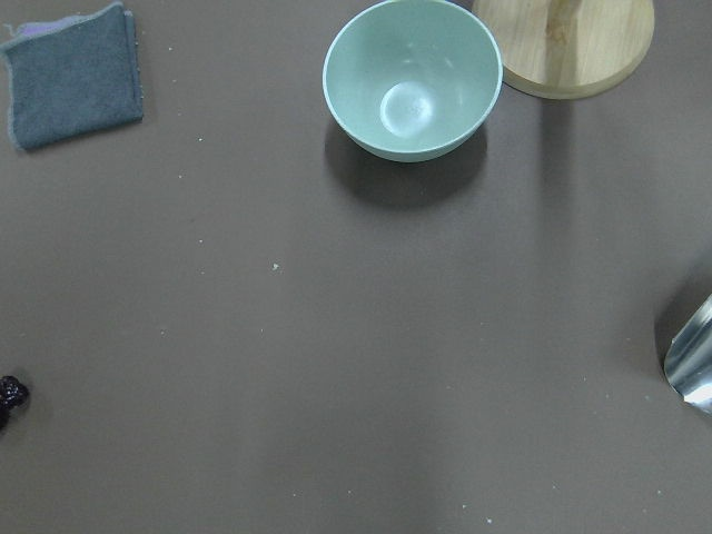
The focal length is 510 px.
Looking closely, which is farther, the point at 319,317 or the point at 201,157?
the point at 201,157

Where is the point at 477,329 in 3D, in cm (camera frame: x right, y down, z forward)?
(9.2, 4.9, 39.3)

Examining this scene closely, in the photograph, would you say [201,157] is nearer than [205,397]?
No

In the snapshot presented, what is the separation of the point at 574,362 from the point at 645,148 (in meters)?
0.181

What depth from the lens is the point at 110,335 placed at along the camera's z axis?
1.397 feet

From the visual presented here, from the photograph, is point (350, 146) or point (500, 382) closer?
point (500, 382)

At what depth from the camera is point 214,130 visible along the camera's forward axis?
458mm

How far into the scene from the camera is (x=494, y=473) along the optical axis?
1.208 feet

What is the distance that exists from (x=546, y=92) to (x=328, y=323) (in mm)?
260

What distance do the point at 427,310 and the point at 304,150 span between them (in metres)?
0.173

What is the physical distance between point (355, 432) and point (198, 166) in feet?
0.859

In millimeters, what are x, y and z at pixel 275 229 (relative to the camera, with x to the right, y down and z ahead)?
(-69, -30, 430)

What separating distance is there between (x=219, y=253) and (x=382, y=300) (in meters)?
0.143

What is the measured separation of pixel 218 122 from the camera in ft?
1.508

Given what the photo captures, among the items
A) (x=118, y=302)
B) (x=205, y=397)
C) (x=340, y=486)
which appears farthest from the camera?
(x=118, y=302)

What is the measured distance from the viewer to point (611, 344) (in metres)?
0.379

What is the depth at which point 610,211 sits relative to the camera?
40.1 centimetres

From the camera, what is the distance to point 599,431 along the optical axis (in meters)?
0.367

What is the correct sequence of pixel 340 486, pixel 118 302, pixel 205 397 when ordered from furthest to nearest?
pixel 118 302
pixel 205 397
pixel 340 486

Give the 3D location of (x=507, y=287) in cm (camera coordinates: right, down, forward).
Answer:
(11.6, 1.7, 39.7)

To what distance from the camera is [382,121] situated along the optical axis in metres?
0.428

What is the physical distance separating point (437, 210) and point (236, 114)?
0.200 m

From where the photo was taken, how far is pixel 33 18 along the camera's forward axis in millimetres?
511
